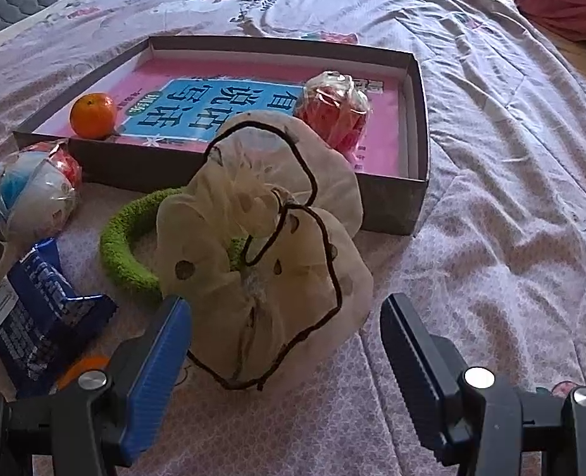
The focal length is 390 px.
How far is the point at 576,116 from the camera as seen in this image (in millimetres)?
325

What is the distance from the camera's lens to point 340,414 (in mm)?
146

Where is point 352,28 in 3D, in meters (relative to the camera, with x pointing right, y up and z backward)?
(0.084, 0.288, -0.479)

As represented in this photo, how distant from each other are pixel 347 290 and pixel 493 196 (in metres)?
0.15

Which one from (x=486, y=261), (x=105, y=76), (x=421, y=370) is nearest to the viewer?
(x=421, y=370)

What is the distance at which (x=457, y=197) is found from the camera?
233mm

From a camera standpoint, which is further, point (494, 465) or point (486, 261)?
point (486, 261)

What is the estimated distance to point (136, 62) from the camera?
38.0 cm

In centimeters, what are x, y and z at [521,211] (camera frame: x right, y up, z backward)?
(15.3, 1.5, -22.8)

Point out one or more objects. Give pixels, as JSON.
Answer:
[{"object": "cream mesh pouch", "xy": [267, 266]}]

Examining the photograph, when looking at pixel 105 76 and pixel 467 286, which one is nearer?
pixel 467 286

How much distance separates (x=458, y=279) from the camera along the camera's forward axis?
190 millimetres

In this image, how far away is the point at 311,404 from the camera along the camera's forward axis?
0.492 ft

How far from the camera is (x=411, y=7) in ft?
1.79

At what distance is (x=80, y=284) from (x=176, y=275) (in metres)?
0.08

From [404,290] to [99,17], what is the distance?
2.203 feet

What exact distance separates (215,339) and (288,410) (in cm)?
4.3

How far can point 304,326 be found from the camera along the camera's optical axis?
5.69 inches
